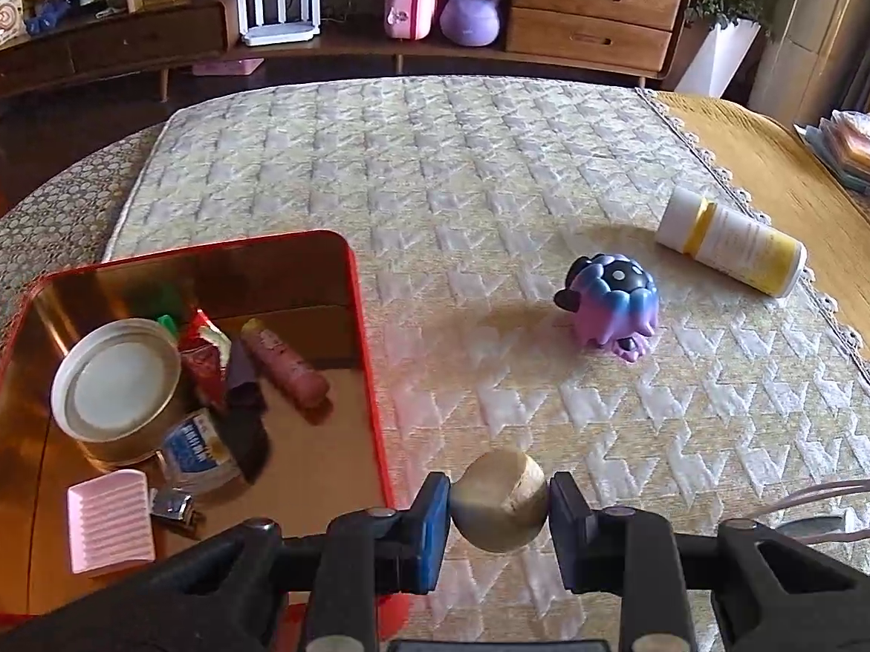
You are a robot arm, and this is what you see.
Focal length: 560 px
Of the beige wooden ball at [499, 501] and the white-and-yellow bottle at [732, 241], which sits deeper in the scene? white-and-yellow bottle
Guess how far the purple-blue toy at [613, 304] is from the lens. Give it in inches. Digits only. 11.1
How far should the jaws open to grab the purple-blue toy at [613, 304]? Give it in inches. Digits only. 2.2
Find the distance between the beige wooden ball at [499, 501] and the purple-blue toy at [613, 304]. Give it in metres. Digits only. 0.175
